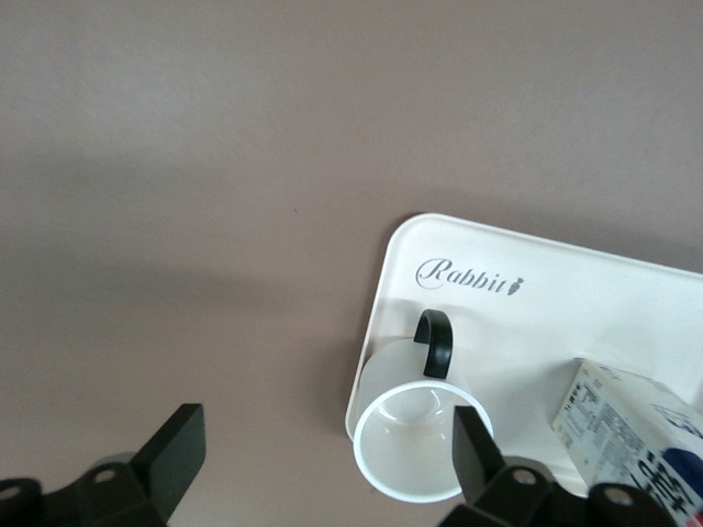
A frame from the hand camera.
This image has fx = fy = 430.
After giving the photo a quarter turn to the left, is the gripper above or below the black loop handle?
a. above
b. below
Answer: b.
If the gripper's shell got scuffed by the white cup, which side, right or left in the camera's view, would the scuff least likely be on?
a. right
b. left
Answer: b.
